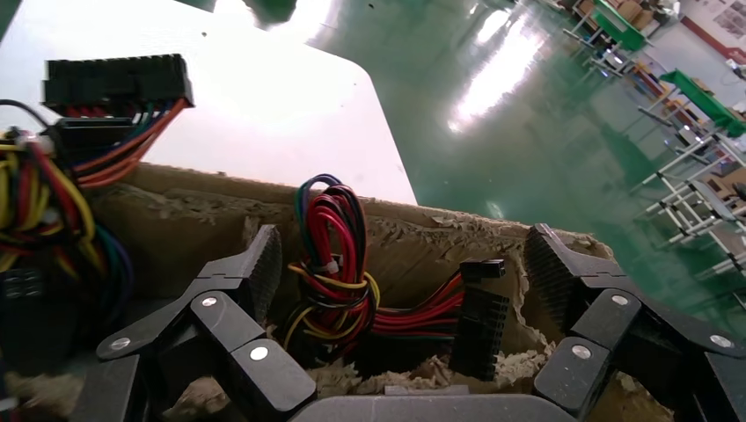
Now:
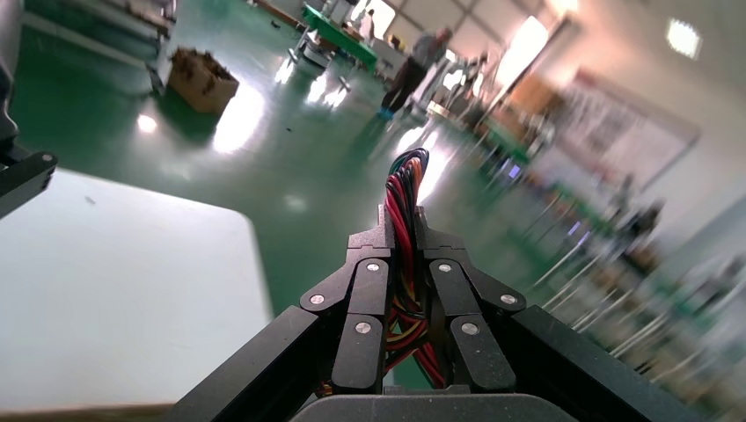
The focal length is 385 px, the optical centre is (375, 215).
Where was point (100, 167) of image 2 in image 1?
hidden
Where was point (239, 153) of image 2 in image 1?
[322, 29]
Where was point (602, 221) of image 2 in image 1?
[728, 118]
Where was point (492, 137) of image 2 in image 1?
[595, 18]
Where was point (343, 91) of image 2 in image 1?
out of view
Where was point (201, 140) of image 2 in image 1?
[283, 15]
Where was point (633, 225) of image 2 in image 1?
out of view
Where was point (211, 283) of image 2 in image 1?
[343, 134]
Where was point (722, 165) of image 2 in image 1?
out of view
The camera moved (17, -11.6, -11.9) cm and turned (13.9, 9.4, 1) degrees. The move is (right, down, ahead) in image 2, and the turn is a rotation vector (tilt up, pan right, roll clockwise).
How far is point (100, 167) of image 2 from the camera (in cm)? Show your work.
Same point in image 1: hidden, so can't triangulate
Depth by eye ~ 170.2 cm
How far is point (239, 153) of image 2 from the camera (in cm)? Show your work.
Same point in image 1: (322, 29)
Lens distortion: small
Corrected for the turn = (322, 29) rotated by (-13.9, -9.4, -1) degrees = (260, 131)
Shift in y = 131 - 153 = -22 px
Pixels from centre = 131 - 215 = -84 px
Depth = (focal length * move down - pixels from centre * move ahead) / shift = (385 * (-11.6) - (-84) * (-11.9)) / (-22) = (-4466 - 999.6) / (-22) = -5465.6 / (-22) = 248.4 cm
